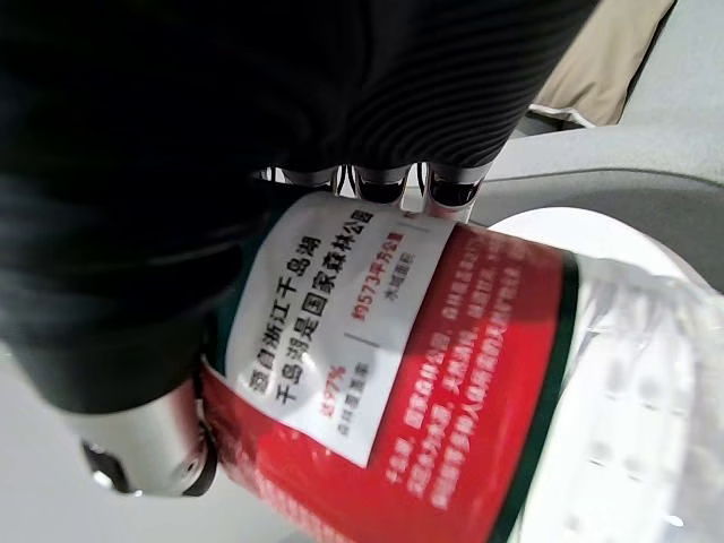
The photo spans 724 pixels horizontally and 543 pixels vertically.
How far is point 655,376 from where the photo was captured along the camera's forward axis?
6.2 centimetres

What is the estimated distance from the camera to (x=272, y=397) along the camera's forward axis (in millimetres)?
71

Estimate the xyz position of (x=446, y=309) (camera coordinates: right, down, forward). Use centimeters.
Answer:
(1.9, 0.5, 6.8)

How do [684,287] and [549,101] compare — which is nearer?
[684,287]

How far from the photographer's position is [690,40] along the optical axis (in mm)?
426

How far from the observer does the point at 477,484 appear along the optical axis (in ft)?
0.200

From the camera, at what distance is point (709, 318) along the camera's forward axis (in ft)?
0.206

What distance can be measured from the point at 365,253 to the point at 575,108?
66.8 centimetres

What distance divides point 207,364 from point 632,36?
71.3 cm

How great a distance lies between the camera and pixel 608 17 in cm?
49.8

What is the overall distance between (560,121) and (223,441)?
0.783 metres

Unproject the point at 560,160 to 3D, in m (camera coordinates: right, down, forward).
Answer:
(0.232, -0.140, 0.379)

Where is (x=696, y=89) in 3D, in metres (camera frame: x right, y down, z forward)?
(0.420, -0.239, 0.402)

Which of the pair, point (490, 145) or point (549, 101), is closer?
point (490, 145)

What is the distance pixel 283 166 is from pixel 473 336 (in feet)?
0.208

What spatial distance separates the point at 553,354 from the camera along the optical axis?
0.210 feet

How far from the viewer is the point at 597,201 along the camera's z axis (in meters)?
0.348

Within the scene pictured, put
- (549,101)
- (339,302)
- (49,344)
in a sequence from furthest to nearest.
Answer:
(549,101) → (339,302) → (49,344)

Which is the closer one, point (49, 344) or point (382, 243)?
point (49, 344)

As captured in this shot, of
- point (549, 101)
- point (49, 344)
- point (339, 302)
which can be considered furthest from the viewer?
point (549, 101)

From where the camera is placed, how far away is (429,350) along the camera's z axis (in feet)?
0.217

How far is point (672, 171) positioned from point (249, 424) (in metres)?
0.403

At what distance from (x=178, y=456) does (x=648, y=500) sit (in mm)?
92
